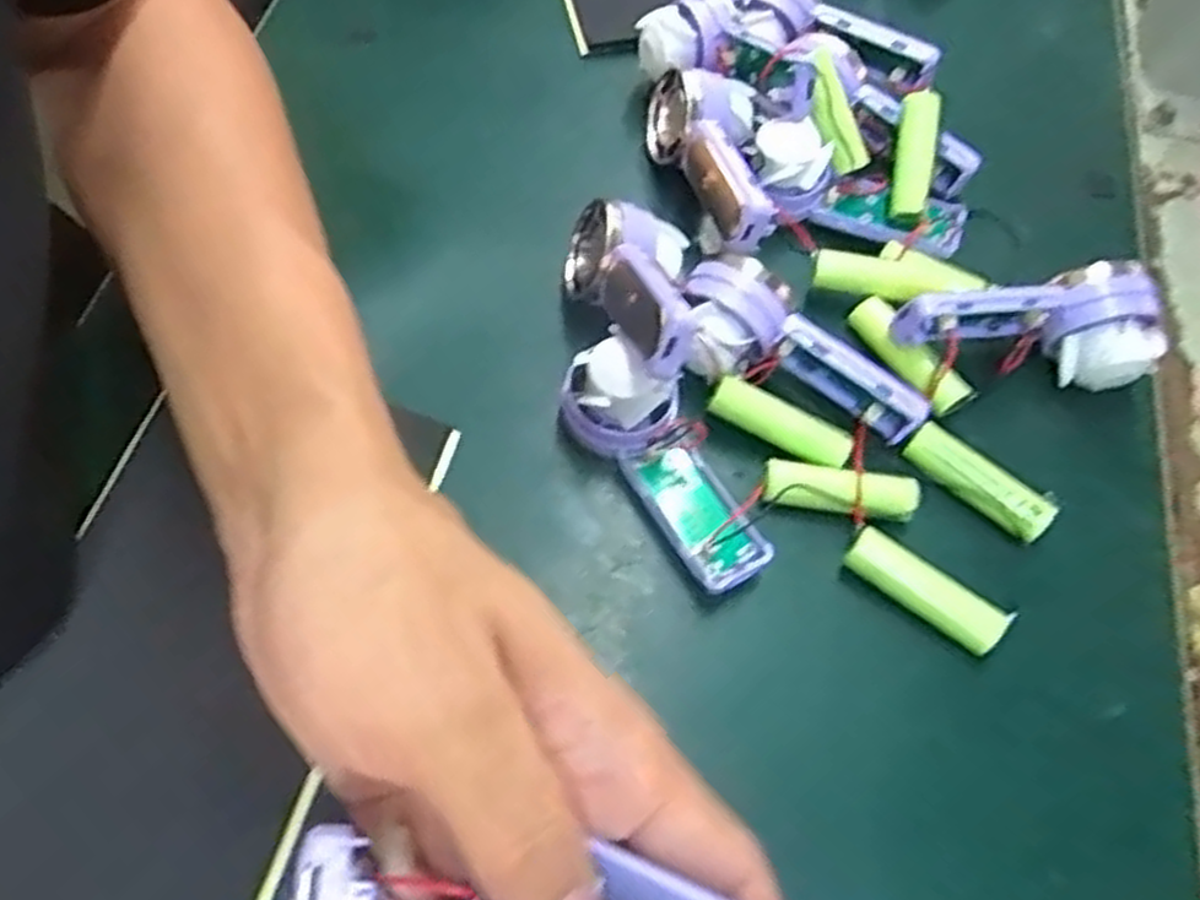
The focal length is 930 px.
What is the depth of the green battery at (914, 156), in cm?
37.7
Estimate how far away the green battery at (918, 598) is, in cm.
30.2
